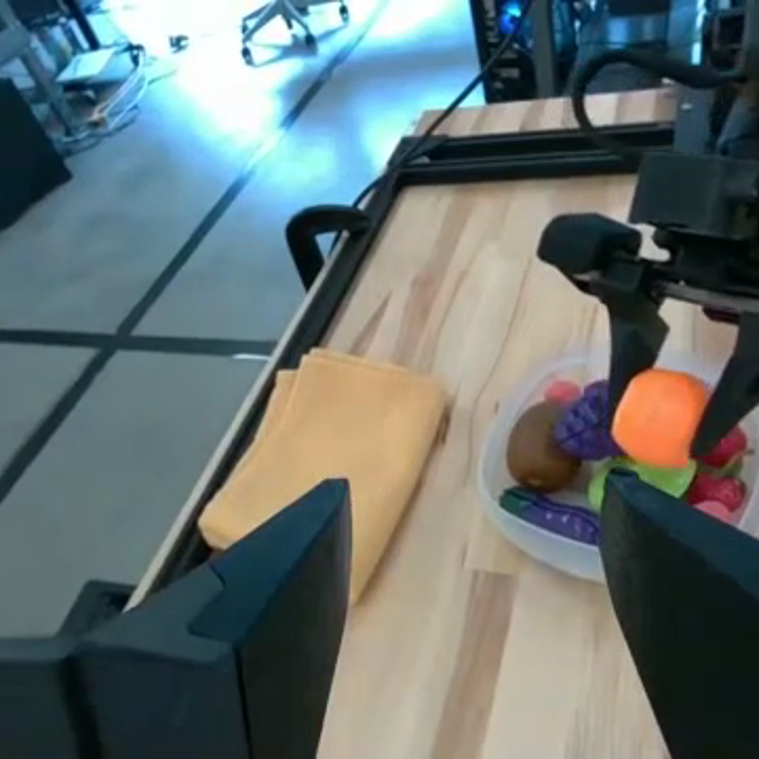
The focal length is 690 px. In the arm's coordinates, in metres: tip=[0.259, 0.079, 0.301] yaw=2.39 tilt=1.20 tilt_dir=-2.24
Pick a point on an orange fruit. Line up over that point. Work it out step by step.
Orange fruit: at (663, 414)
Where the gripper would land: below the image
Error right in the image ≈ 0.083 m
Error up in the image ≈ 0.176 m
Image right, in the arm's axes = (cos(yaw), sin(yaw)) = (cos(2.39), sin(2.39)) = (-0.731, 0.683)
Image up, in the arm's axes = (-sin(yaw), cos(yaw)) = (-0.683, -0.731)
Move = error right × image right + error up × image up = 0.083 × (-0.731, 0.683) + 0.176 × (-0.683, -0.731) = (-0.181, -0.072) m
Goal = tip + move = (0.259, 0.079) + (-0.181, -0.072) = (0.078, 0.007) m
Length of the move = √((-0.181)² + (-0.072)²) = 0.195 m
Already lined up (within 0.02 m)? 0.195 ≥ 0.02, so no
